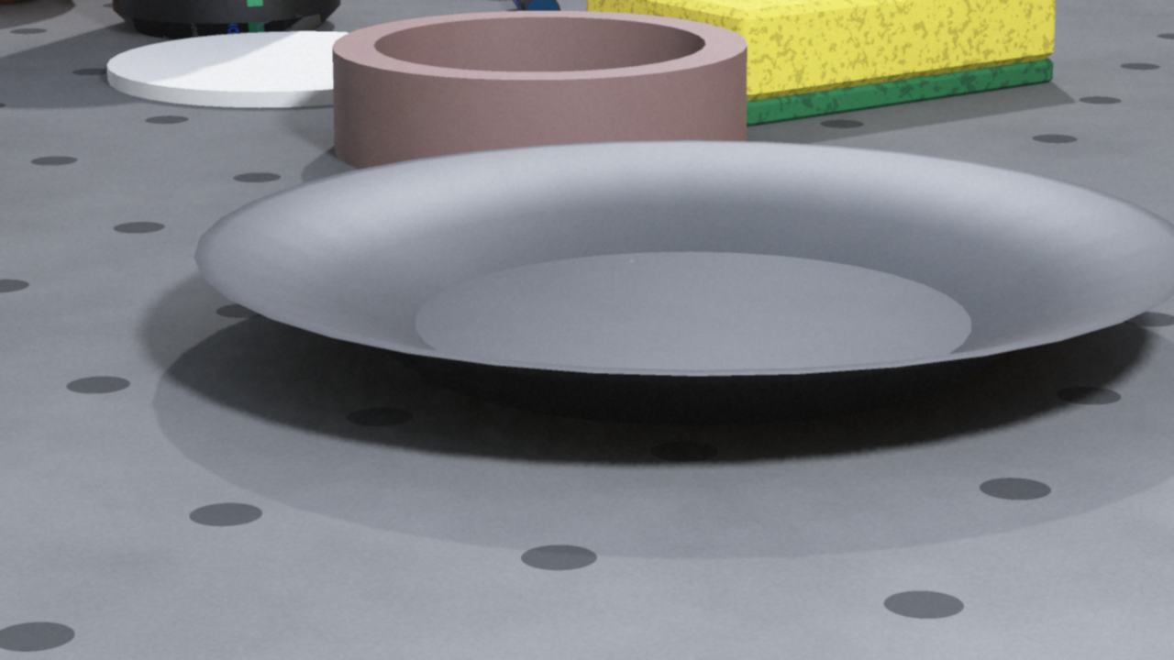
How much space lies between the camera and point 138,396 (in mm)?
474

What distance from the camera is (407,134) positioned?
63.1 cm

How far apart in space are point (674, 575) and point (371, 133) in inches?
10.49

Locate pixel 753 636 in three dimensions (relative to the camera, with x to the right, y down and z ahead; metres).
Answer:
(0.021, 0.039, 0.369)

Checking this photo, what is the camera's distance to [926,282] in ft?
1.731

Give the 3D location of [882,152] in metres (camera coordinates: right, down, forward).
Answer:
(0.058, -0.035, 0.572)

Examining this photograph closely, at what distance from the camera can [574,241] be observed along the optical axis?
55.2 centimetres

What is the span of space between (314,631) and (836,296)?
0.570ft

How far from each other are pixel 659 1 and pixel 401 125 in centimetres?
10.3

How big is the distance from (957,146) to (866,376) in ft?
0.774

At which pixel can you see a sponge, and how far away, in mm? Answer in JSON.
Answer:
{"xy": [870, 49], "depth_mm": 707}

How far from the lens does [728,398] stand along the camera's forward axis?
1.466ft

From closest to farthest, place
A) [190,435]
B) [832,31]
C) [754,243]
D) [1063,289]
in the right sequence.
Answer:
[190,435]
[1063,289]
[754,243]
[832,31]

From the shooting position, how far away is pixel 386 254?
528 mm

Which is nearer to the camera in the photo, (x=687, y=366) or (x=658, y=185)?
(x=687, y=366)

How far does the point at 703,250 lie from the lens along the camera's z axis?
55.3 centimetres

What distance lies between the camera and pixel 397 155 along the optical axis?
0.634m

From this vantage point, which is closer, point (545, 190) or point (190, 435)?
point (190, 435)
